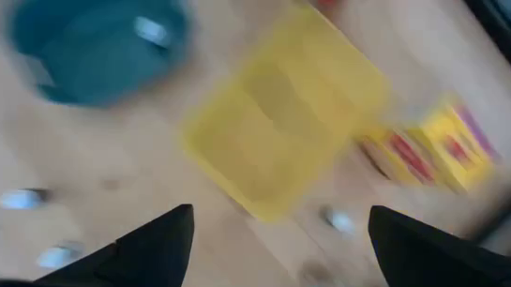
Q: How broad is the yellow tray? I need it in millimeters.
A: 196 millimetres
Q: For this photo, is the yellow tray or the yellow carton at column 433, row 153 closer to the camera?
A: the yellow carton
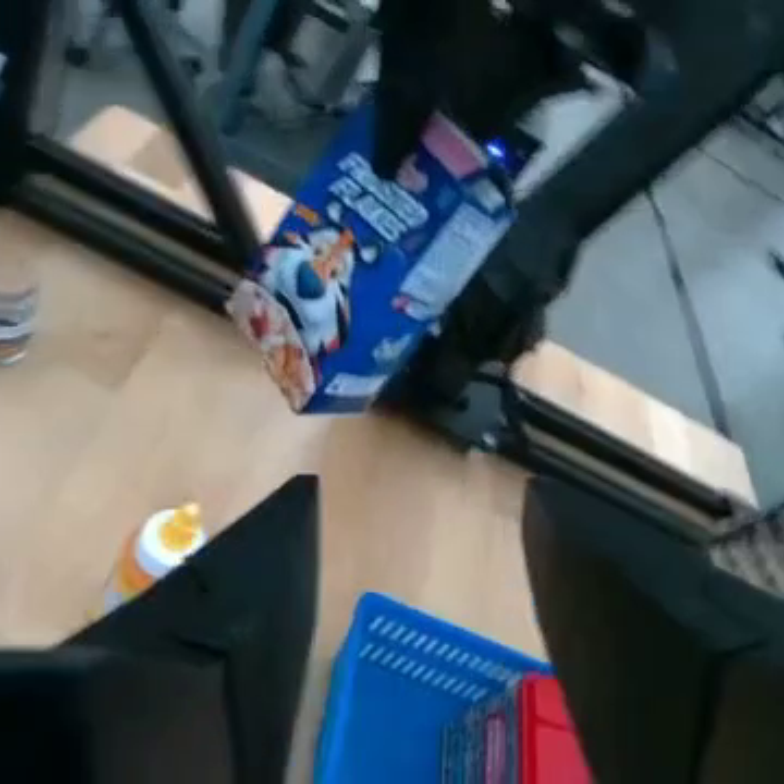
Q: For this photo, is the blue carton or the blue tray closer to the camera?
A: the blue carton
